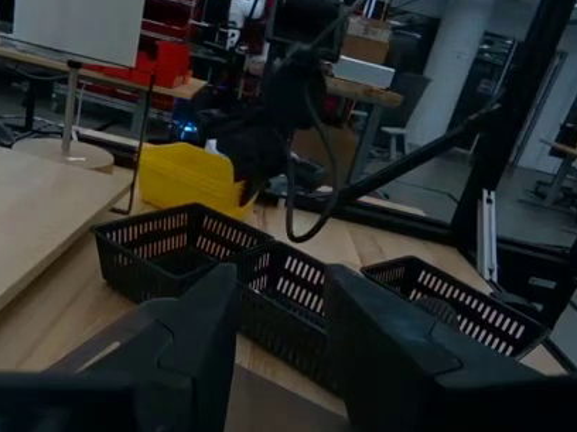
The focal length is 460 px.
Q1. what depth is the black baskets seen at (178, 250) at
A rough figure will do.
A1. Approximately 52 cm

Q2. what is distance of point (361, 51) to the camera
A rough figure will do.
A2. Approximately 244 cm

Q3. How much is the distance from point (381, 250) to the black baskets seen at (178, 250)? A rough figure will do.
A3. Approximately 31 cm

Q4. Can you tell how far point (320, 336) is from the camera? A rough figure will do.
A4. Approximately 36 cm

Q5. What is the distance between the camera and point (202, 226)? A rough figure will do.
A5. Approximately 53 cm

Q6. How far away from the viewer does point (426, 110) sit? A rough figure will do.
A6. Approximately 448 cm

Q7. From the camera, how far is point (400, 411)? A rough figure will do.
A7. Approximately 7 cm

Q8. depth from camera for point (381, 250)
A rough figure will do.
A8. Approximately 69 cm

